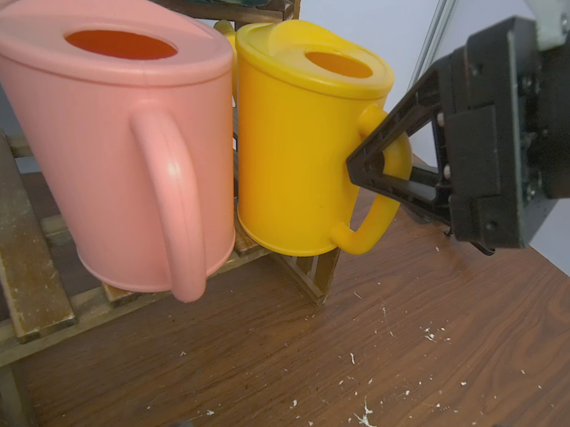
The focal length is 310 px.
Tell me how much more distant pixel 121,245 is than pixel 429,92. About 35 millimeters
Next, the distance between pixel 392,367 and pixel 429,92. About 316 millimeters
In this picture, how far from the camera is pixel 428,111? About 138 millimeters
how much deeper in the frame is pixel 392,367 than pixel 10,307 About 159 millimeters
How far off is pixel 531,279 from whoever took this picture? About 488 millimeters
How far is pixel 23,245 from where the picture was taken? About 215 millimeters
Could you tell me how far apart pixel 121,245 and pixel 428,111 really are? About 161 millimeters
